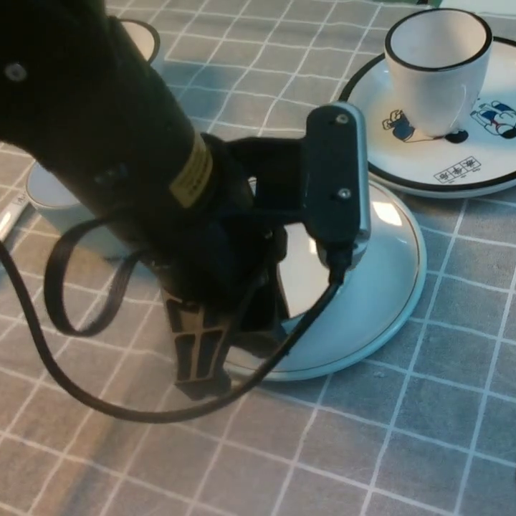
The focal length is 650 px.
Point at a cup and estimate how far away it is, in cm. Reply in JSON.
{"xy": [438, 40], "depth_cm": 50.2}
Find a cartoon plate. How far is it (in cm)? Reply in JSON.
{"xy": [515, 131], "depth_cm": 52.5}
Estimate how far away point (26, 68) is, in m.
0.215
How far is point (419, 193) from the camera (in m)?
0.488
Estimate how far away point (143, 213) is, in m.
0.276
